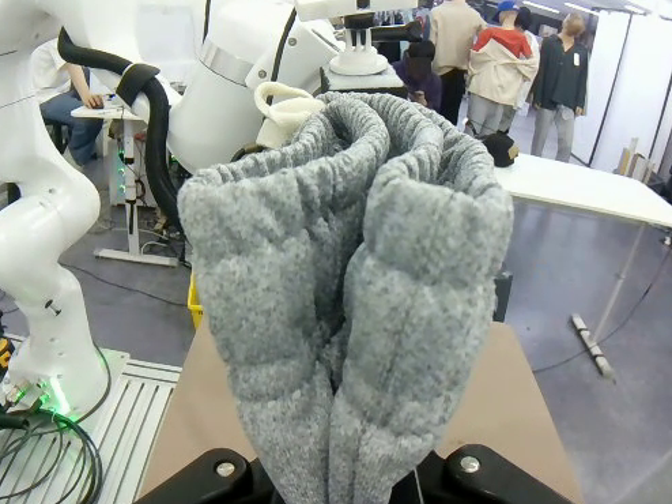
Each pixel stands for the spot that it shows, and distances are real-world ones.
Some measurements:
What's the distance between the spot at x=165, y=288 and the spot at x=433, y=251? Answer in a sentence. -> The actual distance between the spot at x=165, y=288 and the spot at x=433, y=251 is close to 2.39m.
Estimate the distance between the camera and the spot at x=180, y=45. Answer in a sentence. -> From the look of it, the spot at x=180, y=45 is 2.23m from the camera.
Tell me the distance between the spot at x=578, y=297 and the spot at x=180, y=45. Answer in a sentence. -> The Euclidean distance from the spot at x=578, y=297 to the spot at x=180, y=45 measures 2.65m.
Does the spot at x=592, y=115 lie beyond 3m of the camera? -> Yes.
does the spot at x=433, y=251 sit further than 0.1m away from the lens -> No.
